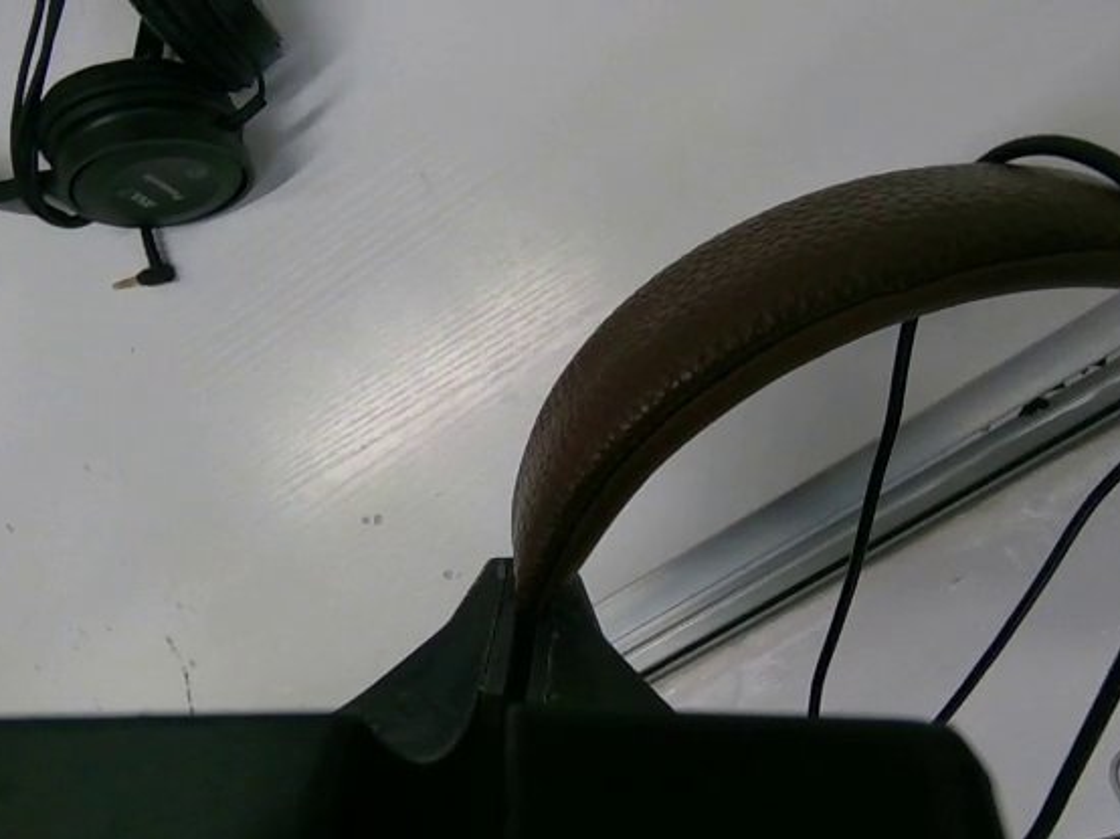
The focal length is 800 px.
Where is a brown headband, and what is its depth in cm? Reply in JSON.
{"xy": [858, 257], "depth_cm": 9.1}
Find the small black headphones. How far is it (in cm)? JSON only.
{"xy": [138, 136], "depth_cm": 26.2}
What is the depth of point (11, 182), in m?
0.29
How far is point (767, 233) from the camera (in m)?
0.10
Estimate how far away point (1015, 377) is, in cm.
30.8
